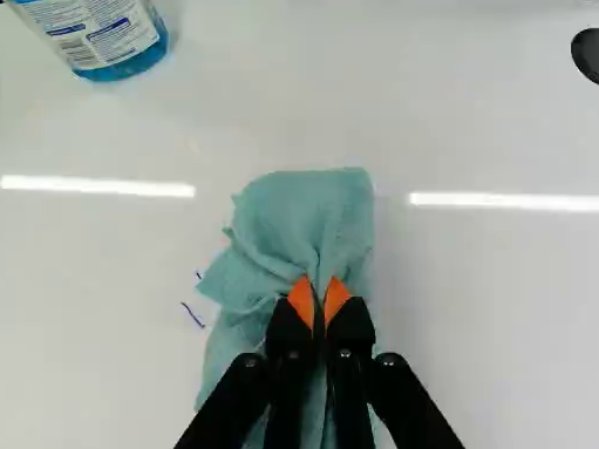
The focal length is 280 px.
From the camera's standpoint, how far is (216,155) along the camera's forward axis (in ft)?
1.002

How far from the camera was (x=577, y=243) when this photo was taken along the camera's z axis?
252 mm

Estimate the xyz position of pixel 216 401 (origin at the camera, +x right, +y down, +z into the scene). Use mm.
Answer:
(-31, 67, 104)

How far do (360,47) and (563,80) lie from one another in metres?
0.235

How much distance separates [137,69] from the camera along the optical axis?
13.25 inches

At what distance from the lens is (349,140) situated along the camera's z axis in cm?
30.1

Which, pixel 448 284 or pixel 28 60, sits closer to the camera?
pixel 448 284

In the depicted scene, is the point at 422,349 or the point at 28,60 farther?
the point at 28,60

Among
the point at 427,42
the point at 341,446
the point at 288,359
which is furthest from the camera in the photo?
the point at 427,42

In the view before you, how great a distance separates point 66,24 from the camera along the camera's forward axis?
10.71 inches

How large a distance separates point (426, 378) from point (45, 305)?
34.9cm

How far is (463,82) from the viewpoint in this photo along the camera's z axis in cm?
31.3

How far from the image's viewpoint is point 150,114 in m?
0.324

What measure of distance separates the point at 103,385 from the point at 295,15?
0.437 meters

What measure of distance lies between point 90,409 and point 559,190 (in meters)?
0.482

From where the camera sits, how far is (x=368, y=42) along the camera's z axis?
0.335m

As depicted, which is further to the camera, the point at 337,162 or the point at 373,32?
the point at 373,32

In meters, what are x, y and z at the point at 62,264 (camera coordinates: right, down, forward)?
(-0.223, 0.038, 0.274)

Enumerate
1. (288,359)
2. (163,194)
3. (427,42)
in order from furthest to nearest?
1. (427,42)
2. (163,194)
3. (288,359)

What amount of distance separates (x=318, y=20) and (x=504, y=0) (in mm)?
234

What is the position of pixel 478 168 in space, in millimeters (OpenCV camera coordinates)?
(187, -58, 284)

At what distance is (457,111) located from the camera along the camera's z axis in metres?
0.303

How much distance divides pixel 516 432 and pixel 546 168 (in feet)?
0.832
